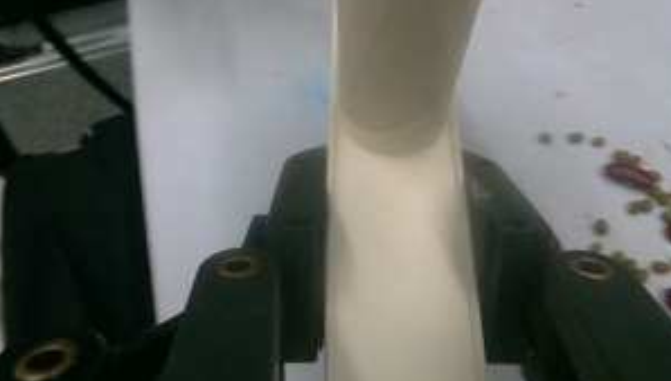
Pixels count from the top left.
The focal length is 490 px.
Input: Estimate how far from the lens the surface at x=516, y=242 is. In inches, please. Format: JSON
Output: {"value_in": 3.1}
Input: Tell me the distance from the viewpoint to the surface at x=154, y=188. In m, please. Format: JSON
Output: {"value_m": 0.203}
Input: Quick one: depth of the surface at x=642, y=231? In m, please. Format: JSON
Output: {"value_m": 0.175}
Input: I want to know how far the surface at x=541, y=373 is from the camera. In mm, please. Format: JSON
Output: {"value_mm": 76}
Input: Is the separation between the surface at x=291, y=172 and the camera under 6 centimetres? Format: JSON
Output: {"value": false}
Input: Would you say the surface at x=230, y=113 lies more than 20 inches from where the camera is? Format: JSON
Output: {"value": false}
